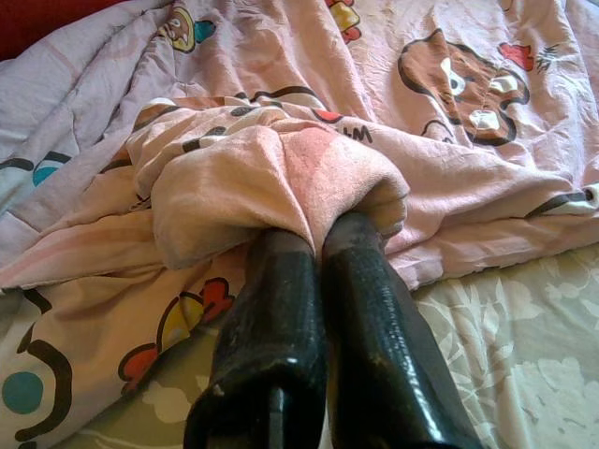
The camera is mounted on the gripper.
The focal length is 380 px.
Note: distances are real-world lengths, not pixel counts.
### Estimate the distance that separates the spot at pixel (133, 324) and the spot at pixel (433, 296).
From the spot at pixel (133, 324) to the spot at pixel (433, 296) it is 268 mm.

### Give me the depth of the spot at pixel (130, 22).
From the lens, the spot at pixel (130, 22) is about 501 mm away.

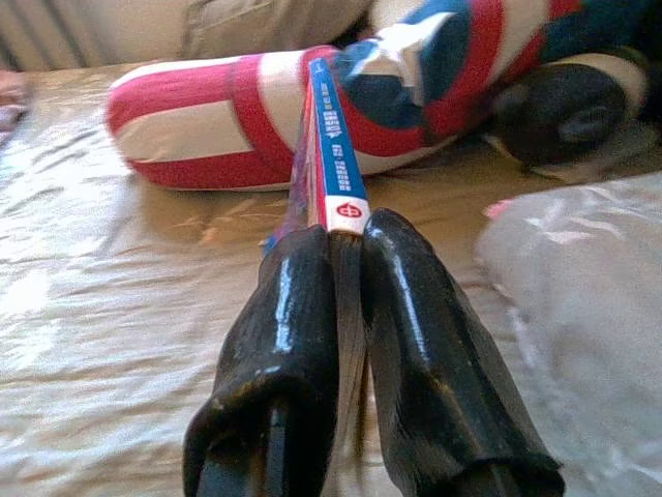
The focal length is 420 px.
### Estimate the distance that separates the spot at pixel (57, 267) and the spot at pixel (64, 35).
From the spot at pixel (57, 267) to the spot at pixel (64, 35) it is 983 mm.

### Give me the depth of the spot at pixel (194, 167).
From the lens, the spot at pixel (194, 167) is about 648 mm away.

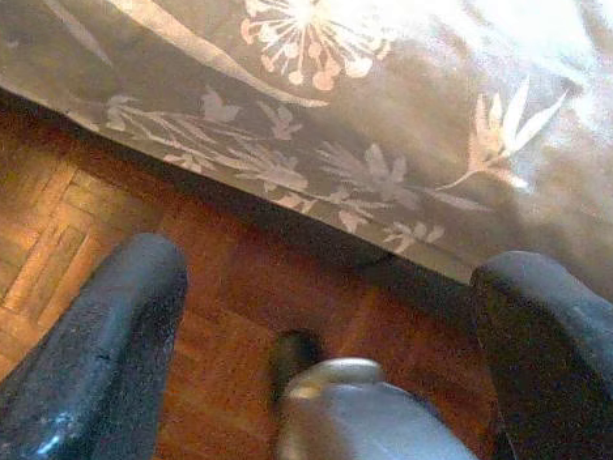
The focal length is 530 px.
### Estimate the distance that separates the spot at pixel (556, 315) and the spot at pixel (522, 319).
From the spot at pixel (556, 315) to the spot at pixel (522, 319) it is 10 mm.

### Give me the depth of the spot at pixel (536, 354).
From the lens, the spot at pixel (536, 354) is about 80 mm away.

